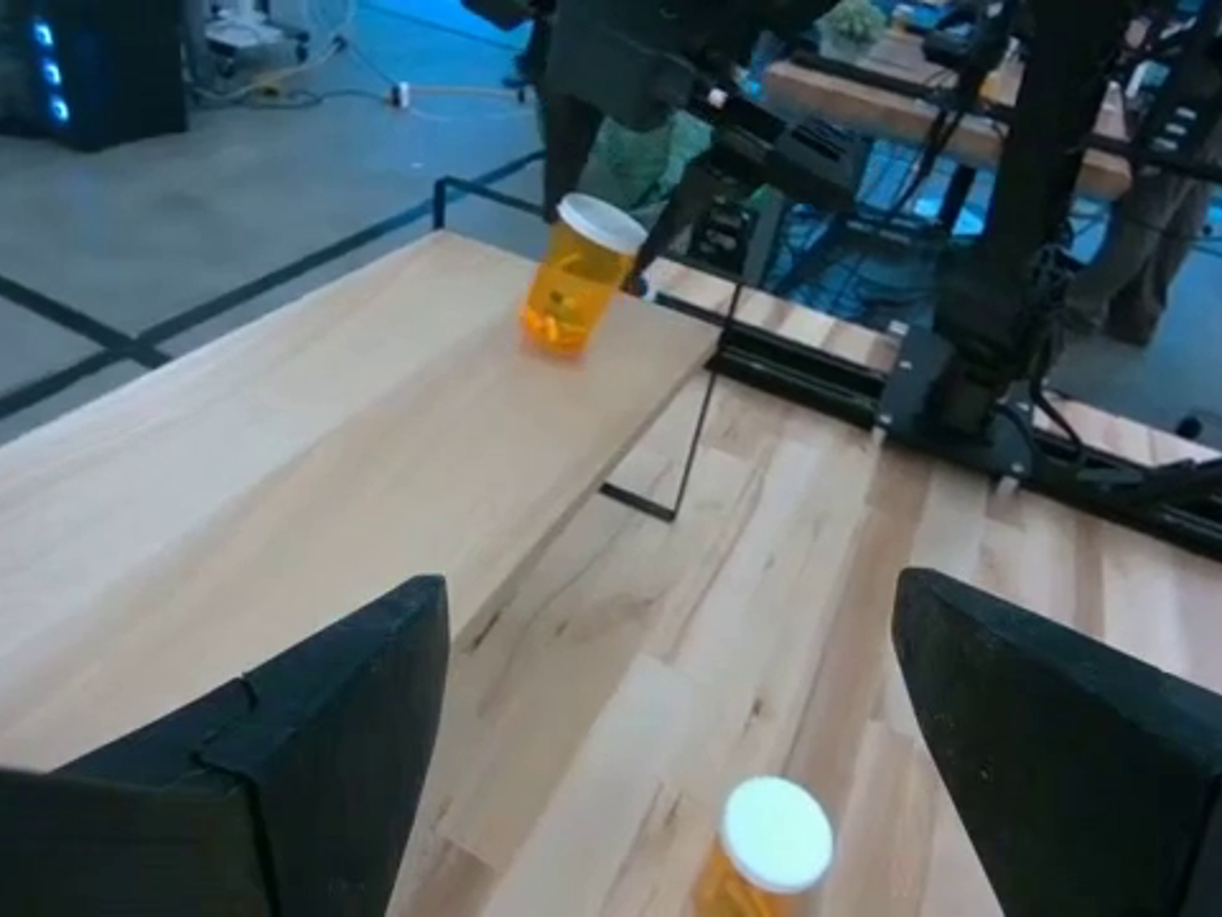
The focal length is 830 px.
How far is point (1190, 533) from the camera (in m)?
0.629
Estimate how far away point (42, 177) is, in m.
2.695
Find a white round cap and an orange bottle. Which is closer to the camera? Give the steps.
White round cap: at (607, 227), depth ≈ 37.8 cm
Orange bottle: at (767, 867), depth ≈ 31.3 cm
Compare the depths: 31.3 < 37.8
Closer: orange bottle
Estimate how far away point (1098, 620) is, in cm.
55.2
